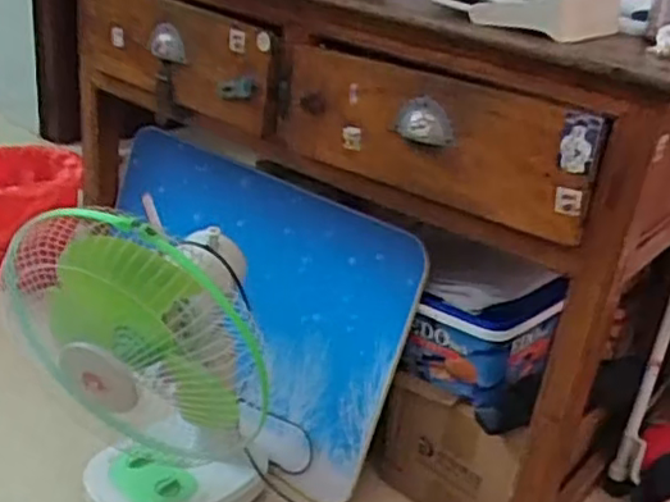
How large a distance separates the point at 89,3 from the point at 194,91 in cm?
23.4

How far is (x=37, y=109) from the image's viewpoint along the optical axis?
2.067 m

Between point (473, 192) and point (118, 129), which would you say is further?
point (118, 129)

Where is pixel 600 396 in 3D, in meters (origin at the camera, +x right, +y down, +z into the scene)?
(0.372, 0.204, 1.059)

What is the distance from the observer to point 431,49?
2.514 ft

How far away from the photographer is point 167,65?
3.297 feet

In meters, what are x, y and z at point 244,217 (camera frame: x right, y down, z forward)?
(-0.131, -0.049, 1.107)

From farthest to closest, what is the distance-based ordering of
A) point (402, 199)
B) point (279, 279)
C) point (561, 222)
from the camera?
point (279, 279) → point (402, 199) → point (561, 222)

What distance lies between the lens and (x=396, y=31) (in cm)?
79.5

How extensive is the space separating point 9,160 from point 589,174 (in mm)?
1147

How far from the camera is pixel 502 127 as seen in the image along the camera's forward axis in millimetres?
743

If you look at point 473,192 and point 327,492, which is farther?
point 327,492

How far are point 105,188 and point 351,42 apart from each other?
0.560 meters

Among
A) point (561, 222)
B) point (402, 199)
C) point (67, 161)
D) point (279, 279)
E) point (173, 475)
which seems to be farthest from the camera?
point (67, 161)

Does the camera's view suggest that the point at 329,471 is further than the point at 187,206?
No

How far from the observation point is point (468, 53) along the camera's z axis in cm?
75.0

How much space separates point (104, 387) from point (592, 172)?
0.524 m

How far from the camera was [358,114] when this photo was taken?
0.845m

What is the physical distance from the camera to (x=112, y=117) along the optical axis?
1161 mm

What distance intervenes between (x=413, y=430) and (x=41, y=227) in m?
0.535

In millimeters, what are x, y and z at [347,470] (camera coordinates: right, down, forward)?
(17, 286, 991)

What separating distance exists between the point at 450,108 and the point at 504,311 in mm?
314

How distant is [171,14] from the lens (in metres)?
0.982
